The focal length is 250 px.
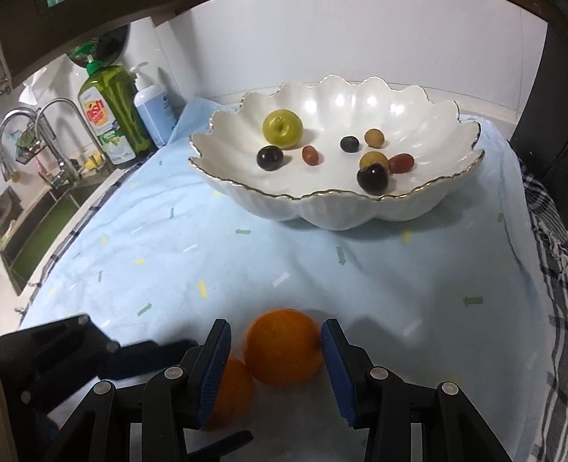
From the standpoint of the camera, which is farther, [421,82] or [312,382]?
[421,82]

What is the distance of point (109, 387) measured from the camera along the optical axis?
0.185 ft

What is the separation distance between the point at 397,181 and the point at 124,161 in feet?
1.603

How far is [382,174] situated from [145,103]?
40.8cm

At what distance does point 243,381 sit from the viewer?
0.341ft

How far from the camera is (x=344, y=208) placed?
5.34 inches

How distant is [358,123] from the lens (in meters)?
0.300

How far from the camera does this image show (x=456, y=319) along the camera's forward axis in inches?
4.85

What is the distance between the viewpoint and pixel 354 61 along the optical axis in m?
0.294

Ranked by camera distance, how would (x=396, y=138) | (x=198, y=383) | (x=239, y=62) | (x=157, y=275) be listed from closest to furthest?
(x=198, y=383), (x=157, y=275), (x=396, y=138), (x=239, y=62)

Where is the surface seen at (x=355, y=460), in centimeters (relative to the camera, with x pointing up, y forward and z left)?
(-11.5, 8.4, -3.9)

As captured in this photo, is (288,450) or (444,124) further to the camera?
(444,124)

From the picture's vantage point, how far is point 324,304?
0.507ft

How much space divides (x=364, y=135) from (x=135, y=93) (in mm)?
412

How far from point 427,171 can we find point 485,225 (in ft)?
0.239

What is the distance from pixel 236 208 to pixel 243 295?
98mm

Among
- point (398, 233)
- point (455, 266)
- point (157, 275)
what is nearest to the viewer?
point (455, 266)

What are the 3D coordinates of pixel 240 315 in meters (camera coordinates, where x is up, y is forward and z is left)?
(-0.057, 0.161, 0.030)

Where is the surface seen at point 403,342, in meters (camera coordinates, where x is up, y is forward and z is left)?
(-0.063, 0.124, -0.070)

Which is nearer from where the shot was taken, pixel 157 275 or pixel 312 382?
pixel 312 382

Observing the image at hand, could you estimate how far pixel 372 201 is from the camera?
0.129 m

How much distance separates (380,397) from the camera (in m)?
0.061

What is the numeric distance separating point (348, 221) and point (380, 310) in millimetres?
59
